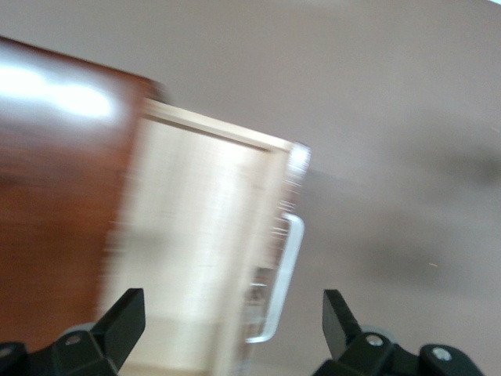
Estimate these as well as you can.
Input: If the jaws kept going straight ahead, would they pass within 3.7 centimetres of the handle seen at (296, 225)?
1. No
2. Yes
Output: 1
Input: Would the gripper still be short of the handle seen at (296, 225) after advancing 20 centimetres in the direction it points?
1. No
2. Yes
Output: 2
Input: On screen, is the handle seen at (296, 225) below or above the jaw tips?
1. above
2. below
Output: 1
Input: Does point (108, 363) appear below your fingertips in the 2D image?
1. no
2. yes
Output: 2
